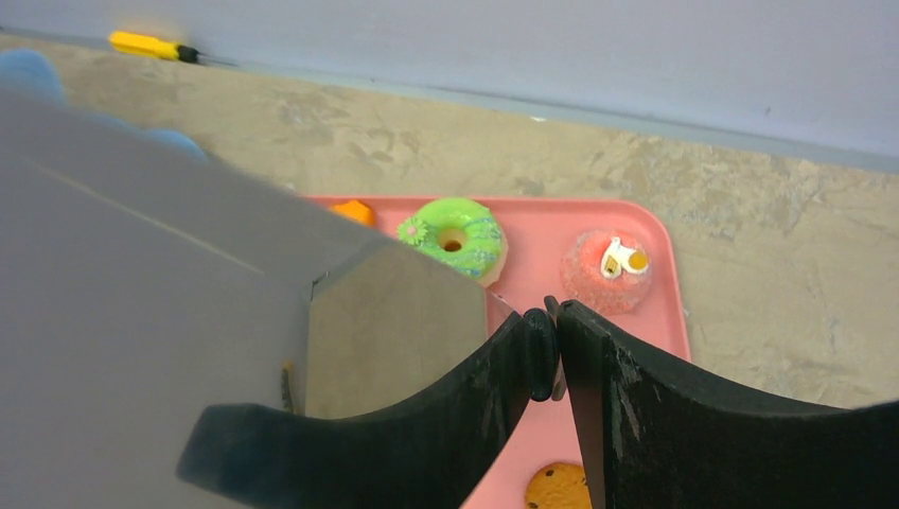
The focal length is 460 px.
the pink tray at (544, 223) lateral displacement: right by 0.062 m
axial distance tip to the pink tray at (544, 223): 0.142 m
